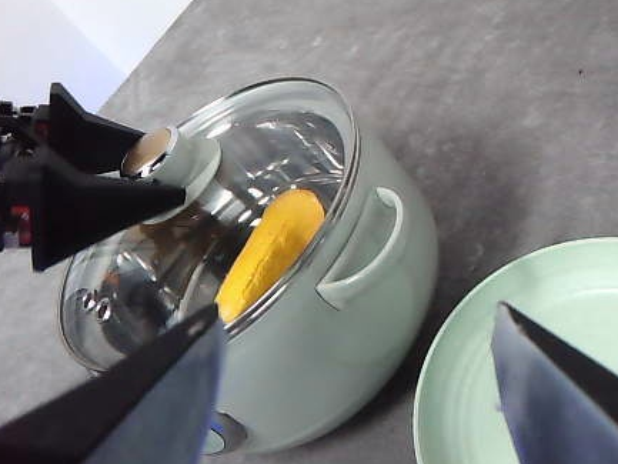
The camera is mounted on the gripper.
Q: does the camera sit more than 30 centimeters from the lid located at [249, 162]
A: yes
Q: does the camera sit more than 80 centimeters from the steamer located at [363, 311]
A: no
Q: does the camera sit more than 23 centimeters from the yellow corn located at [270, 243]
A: yes
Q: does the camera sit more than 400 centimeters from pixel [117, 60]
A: no
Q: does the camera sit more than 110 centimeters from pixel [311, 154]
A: no
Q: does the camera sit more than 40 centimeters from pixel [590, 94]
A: yes
